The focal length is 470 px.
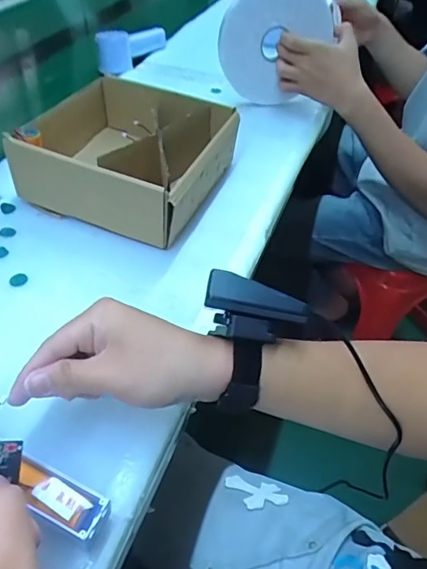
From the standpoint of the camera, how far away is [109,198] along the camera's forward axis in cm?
45.7

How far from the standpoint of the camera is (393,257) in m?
0.879

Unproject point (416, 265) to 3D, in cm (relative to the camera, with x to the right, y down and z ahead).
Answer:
(38.5, -3.5, 88.2)

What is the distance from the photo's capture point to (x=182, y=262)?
0.470 metres

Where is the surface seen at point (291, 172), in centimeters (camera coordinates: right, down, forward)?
(9.9, -14.2, 59.1)

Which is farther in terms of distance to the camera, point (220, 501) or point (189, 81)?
point (189, 81)

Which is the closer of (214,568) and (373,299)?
(214,568)

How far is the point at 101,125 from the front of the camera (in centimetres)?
61.1

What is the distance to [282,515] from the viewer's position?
497mm

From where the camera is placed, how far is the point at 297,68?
64.9cm

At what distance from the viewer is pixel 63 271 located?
0.453 meters

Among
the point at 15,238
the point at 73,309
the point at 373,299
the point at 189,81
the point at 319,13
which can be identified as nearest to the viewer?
the point at 73,309

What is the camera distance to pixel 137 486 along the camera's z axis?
0.321 metres

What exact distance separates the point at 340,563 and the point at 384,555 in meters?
0.048

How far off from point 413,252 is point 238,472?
537 mm

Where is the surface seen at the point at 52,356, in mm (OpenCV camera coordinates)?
(-104, 47, 301)

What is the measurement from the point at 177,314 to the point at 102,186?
0.471 ft

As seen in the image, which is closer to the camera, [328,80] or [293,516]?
[293,516]

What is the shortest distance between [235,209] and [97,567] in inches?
14.54

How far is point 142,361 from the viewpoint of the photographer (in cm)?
29.6

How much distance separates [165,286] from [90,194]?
11.8 centimetres

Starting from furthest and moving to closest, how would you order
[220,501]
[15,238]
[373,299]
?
[373,299] > [220,501] > [15,238]

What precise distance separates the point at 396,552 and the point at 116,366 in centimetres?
36.5
